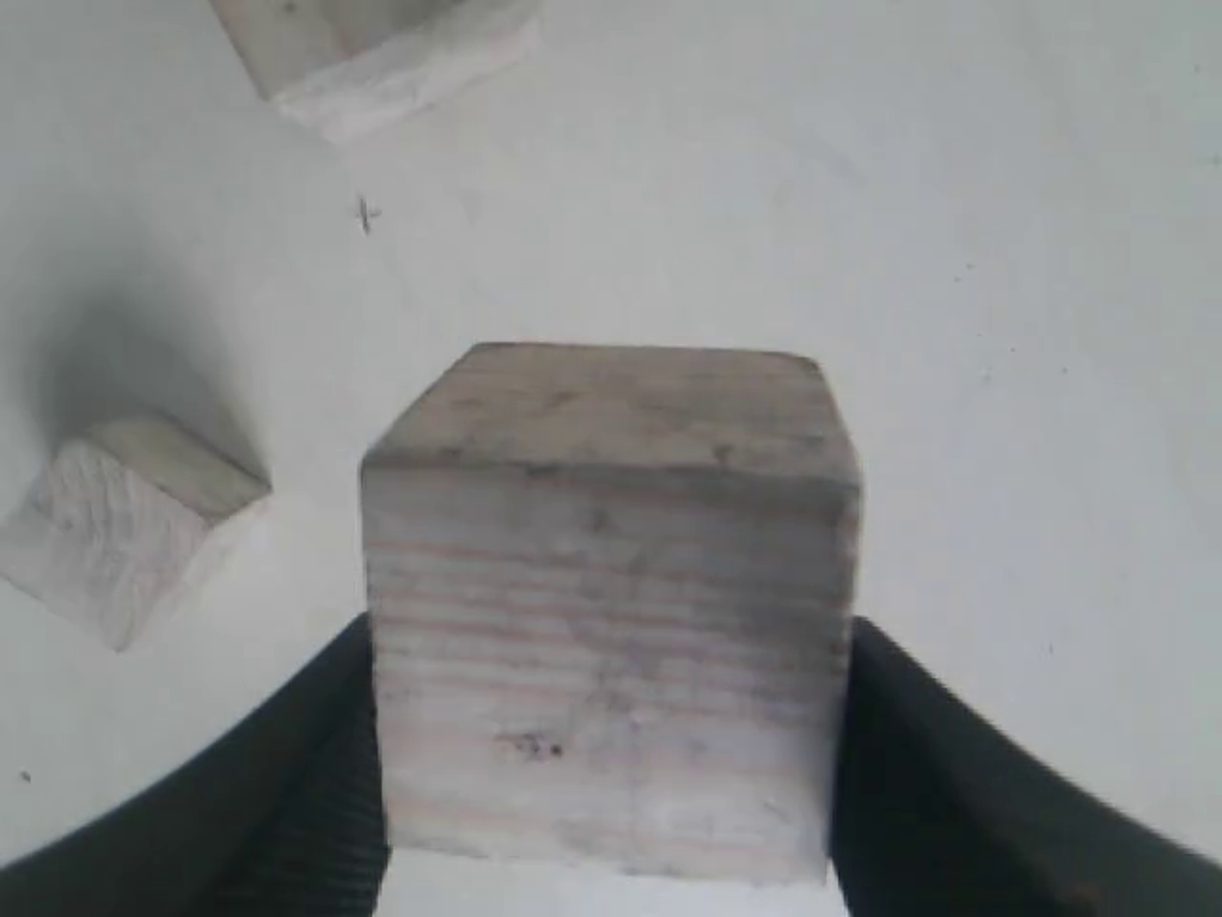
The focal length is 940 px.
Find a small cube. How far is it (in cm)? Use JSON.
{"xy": [125, 526], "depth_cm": 21.5}
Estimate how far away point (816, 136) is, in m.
0.244
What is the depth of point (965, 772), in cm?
8.1
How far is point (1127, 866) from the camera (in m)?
0.067
